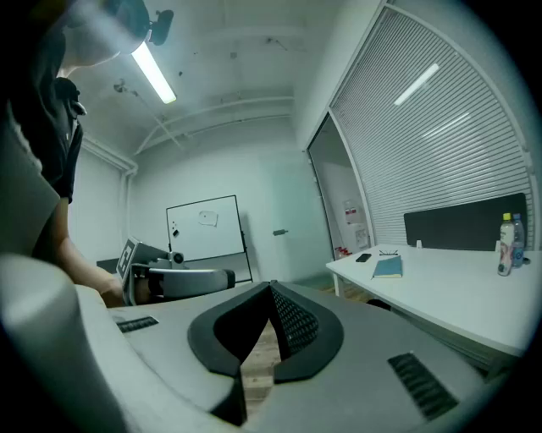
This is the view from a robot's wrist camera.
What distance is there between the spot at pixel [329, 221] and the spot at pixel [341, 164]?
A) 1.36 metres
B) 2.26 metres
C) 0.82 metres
A
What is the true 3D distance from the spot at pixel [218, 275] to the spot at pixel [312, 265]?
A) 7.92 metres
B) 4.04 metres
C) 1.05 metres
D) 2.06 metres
D
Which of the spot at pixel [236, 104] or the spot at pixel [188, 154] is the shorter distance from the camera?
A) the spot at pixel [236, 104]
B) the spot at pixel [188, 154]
A
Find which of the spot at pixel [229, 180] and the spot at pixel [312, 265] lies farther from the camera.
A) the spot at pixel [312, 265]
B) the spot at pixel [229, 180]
B
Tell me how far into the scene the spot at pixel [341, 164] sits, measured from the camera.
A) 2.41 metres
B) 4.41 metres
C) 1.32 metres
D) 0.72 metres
A
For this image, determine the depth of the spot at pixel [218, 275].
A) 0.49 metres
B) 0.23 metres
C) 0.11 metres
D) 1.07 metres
C
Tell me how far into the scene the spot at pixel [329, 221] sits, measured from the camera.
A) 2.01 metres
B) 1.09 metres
A
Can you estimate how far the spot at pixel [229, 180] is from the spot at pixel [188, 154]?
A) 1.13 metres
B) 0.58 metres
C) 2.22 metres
A
